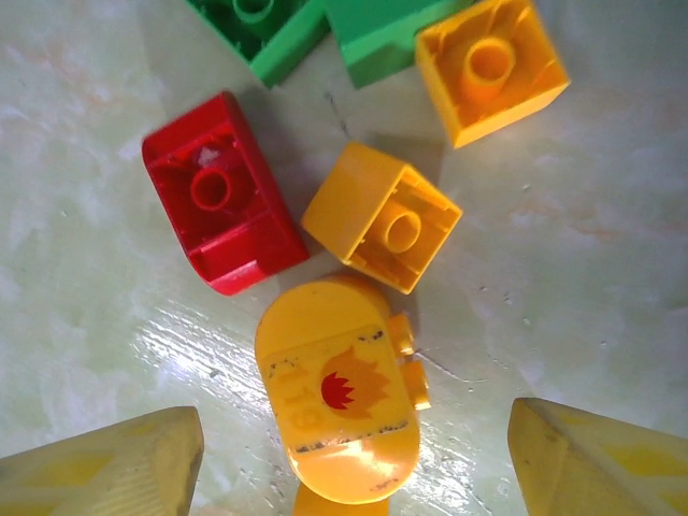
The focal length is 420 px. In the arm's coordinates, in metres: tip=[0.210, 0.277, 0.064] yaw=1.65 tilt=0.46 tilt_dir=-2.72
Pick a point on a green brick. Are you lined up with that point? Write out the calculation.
Green brick: at (373, 31)
Where the gripper would land: (366, 392)
Error right in the picture ≈ 0.004 m
Error up in the picture ≈ 0.097 m
Picture right, in the arm's axes = (cos(yaw), sin(yaw)) = (cos(1.65), sin(1.65)) = (-0.079, 0.997)
Picture up, in the arm's axes = (-sin(yaw), cos(yaw)) = (-0.997, -0.079)
Move = error right × picture right + error up × picture up = 0.004 × (-0.079, 0.997) + 0.097 × (-0.997, -0.079) = (-0.097, -0.004) m
New position = tip + move = (0.210, 0.277) + (-0.097, -0.004) = (0.113, 0.273) m
Length of the move = √((-0.097)² + (-0.004)²) = 0.097 m
Lined up (within 0.02 m)? 0.097 ≥ 0.02, so no
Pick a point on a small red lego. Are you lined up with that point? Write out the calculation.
Small red lego: at (209, 172)
Where the gripper would land: (366, 392)
Error right in the picture ≈ -0.049 m
Error up in the picture ≈ 0.065 m
Picture right, in the arm's axes = (cos(yaw), sin(yaw)) = (cos(1.65), sin(1.65)) = (-0.079, 0.997)
Picture up, in the arm's axes = (-sin(yaw), cos(yaw)) = (-0.997, -0.079)
Move = error right × picture right + error up × picture up = -0.049 × (-0.079, 0.997) + 0.065 × (-0.997, -0.079) = (-0.061, -0.054) m
New position = tip + move = (0.210, 0.277) + (-0.061, -0.054) = (0.149, 0.223) m
Length of the move = √((-0.061)² + (-0.054)²) = 0.081 m
Lined up (within 0.02 m)? 0.081 ≥ 0.02, so no
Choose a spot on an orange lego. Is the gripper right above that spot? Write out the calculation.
Orange lego: at (376, 214)
Where the gripper would land: (366, 392)
Error right in the picture ≈ 0.004 m
Error up in the picture ≈ 0.049 m
Picture right, in the arm's axes = (cos(yaw), sin(yaw)) = (cos(1.65), sin(1.65)) = (-0.079, 0.997)
Picture up, in the arm's axes = (-sin(yaw), cos(yaw)) = (-0.997, -0.079)
Move = error right × picture right + error up × picture up = 0.004 × (-0.079, 0.997) + 0.049 × (-0.997, -0.079) = (-0.049, 0.000) m
New position = tip + move = (0.210, 0.277) + (-0.049, 0.000) = (0.161, 0.277) m
Length of the move = √((-0.049)² + 0.000²) = 0.049 m
Lined up (within 0.02 m)? 0.049 ≥ 0.02, so no
